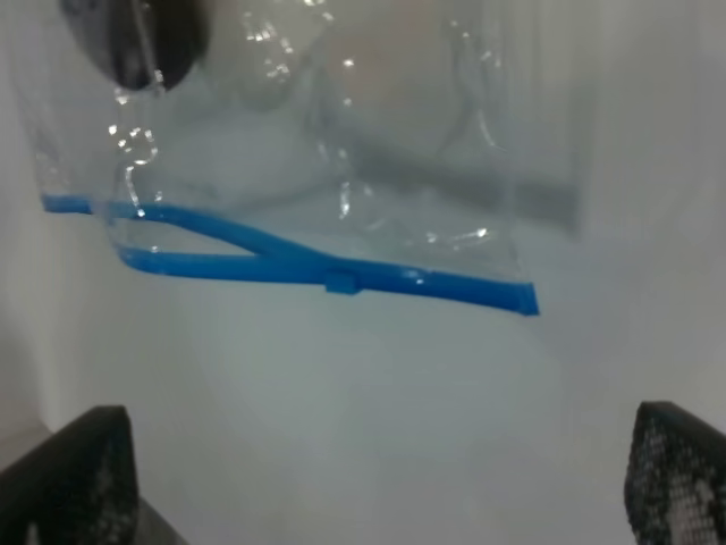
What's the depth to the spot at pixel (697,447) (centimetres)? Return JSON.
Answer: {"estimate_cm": 9.9}
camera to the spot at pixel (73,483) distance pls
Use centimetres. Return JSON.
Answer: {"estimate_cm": 9.7}
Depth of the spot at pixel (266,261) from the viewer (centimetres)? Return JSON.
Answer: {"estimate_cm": 28.6}
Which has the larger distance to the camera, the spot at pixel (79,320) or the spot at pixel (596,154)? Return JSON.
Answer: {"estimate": "spot at pixel (79,320)"}
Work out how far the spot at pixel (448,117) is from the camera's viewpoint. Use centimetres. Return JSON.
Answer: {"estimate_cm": 20.4}
